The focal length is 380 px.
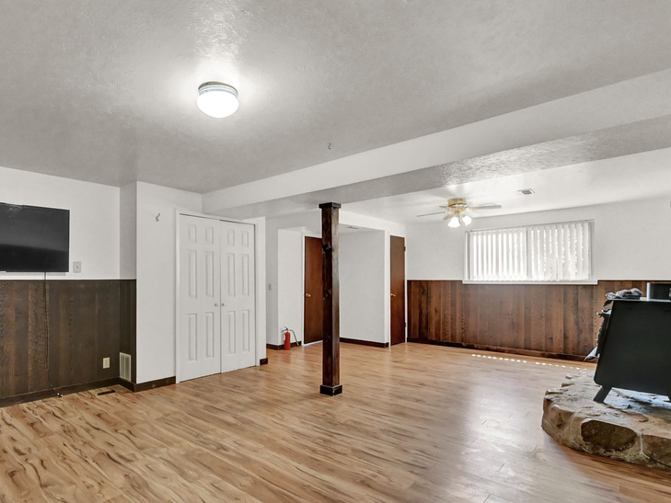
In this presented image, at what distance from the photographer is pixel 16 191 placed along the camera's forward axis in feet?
12.1

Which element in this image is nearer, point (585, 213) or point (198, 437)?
point (198, 437)

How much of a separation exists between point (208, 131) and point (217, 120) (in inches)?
8.5

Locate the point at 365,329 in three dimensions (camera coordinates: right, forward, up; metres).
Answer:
(0.55, 7.77, -1.58)

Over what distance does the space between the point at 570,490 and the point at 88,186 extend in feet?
17.3

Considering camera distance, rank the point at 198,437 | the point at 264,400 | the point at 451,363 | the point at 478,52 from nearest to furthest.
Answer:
the point at 478,52 < the point at 198,437 < the point at 264,400 < the point at 451,363

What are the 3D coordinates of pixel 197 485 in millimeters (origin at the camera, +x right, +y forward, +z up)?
(-888, 2293, -1497)

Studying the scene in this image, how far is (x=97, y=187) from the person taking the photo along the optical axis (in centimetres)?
438

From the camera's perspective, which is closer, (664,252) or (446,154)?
(446,154)

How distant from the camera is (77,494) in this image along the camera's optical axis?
2098 millimetres

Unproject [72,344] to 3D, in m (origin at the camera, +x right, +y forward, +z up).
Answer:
(-3.06, 4.06, -1.08)

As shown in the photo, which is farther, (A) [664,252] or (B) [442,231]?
(B) [442,231]

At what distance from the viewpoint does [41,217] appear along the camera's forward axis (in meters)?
3.80

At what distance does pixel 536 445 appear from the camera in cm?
320

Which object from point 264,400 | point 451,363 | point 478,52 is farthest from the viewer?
point 451,363

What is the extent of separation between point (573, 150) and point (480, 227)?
492cm

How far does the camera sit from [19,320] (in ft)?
12.0

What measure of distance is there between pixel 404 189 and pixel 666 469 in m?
2.80

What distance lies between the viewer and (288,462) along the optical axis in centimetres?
266

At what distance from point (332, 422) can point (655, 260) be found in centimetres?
562

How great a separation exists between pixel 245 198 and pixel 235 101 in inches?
90.8

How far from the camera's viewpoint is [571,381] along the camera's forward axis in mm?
4302

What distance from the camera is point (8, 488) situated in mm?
2086
